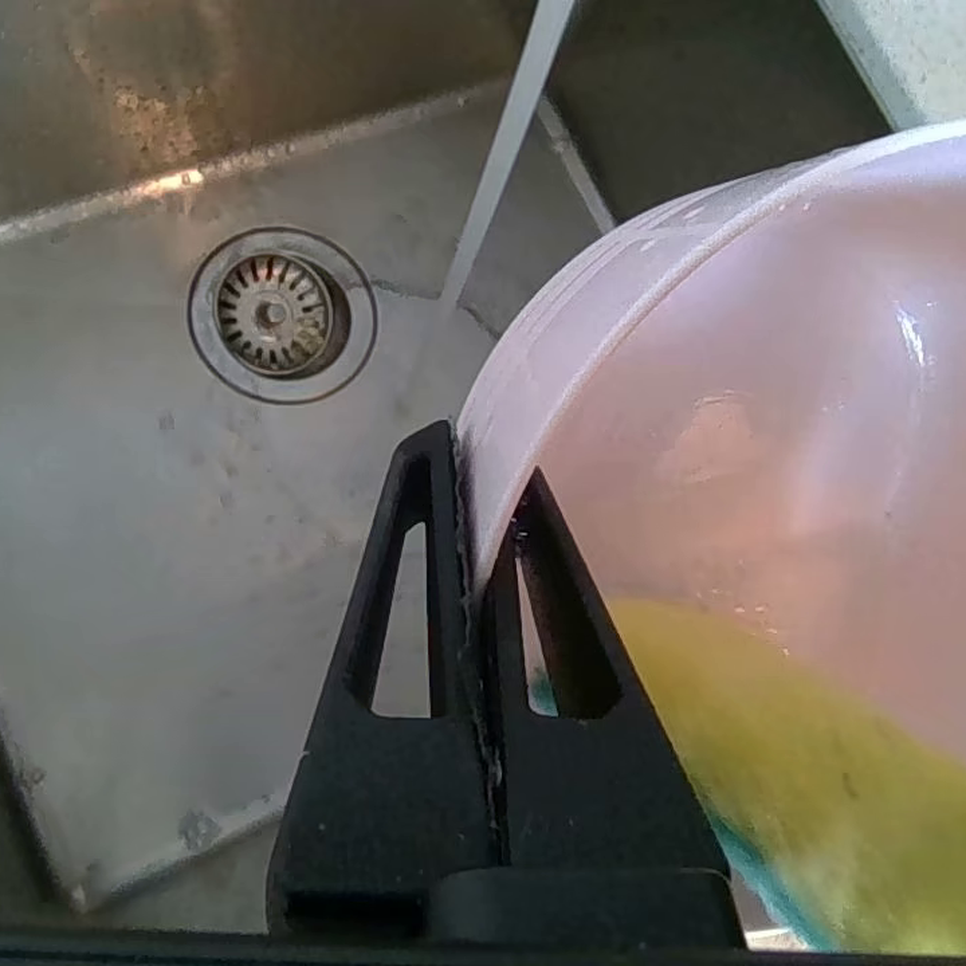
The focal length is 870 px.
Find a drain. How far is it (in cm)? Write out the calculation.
Location: (282, 306)
Edges: (189, 315), (374, 315)
Apparent span = 374 − 189 = 185 px
Real span ≈ 11.6 cm
Distance = focal length × real span / apparent span = 870 × 11.6 / 185 = 54.6 cm
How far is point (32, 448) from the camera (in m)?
0.50
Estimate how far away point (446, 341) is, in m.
0.55
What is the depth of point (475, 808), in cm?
8.1
